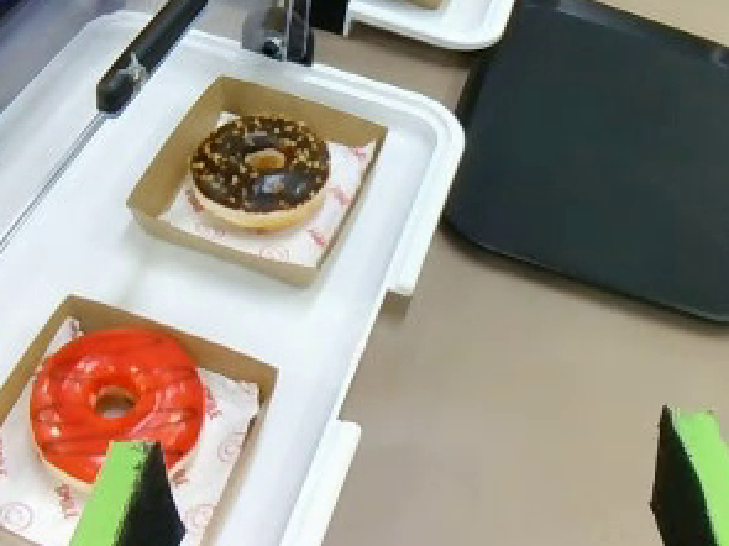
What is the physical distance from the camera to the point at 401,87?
0.70 m

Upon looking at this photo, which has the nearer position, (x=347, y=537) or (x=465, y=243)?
(x=347, y=537)

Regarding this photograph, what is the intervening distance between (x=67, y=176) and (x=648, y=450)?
418 mm

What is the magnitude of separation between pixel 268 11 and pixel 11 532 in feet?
1.33

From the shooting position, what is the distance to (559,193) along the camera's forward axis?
64.4 centimetres

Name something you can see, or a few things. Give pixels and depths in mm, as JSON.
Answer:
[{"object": "red donut", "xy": [119, 403], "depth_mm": 459}]

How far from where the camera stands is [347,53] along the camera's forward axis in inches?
28.25

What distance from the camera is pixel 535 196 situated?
25.25 inches

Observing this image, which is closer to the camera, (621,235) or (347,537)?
(347,537)

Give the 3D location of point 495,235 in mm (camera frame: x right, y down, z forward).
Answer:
(90, -25, 609)

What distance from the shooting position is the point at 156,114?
24.85 inches

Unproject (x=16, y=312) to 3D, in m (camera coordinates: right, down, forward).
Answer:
(-0.209, 0.026, 0.509)

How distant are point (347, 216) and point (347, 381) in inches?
5.03

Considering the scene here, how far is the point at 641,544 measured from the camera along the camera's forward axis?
18.74 inches

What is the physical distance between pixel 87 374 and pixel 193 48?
0.31m

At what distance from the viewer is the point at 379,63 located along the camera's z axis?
0.71 m

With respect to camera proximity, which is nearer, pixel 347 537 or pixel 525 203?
pixel 347 537

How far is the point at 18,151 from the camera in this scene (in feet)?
1.18
